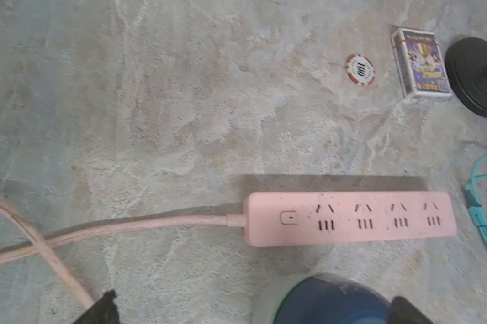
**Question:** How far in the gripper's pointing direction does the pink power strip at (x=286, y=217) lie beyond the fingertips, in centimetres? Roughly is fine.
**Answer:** 14 cm

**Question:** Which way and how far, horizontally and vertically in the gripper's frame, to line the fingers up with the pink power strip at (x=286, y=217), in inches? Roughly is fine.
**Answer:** Right: 1 in, down: 4 in

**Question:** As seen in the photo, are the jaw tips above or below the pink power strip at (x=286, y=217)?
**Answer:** Below

